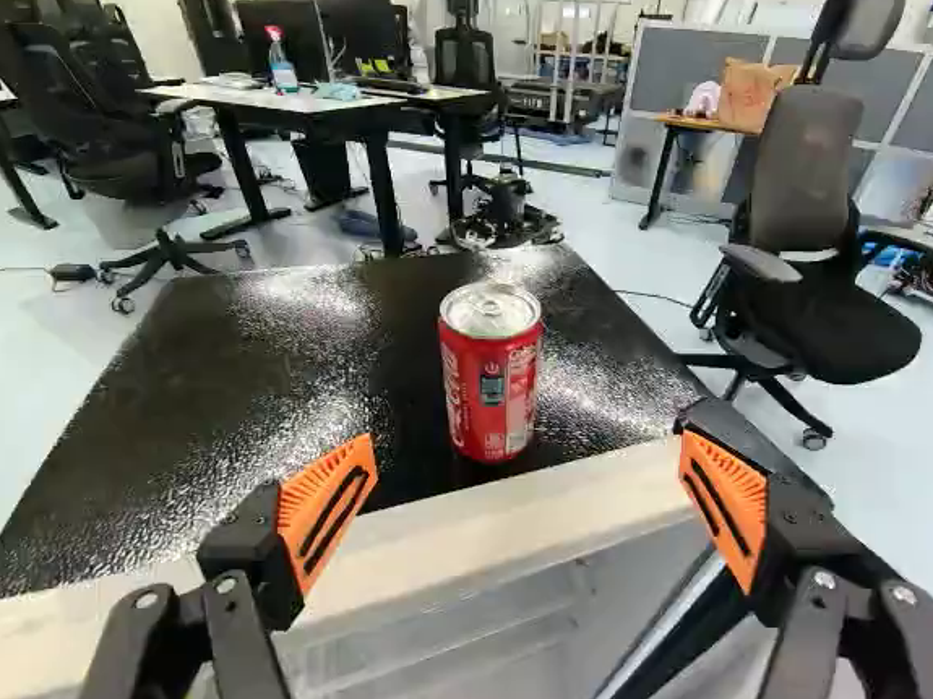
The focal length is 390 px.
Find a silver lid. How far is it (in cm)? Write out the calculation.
Pixel: (484, 310)
Edge pixels: (440, 310), (539, 310)
Size in the image = 539 - 440 = 99 px
True size ≈ 5.2 cm
Distance = focal length · true size / size in the image = 390 · 5.2 / 99 = 20.5 cm
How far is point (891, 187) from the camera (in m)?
2.543
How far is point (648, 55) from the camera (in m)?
2.658
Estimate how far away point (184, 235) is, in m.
2.265
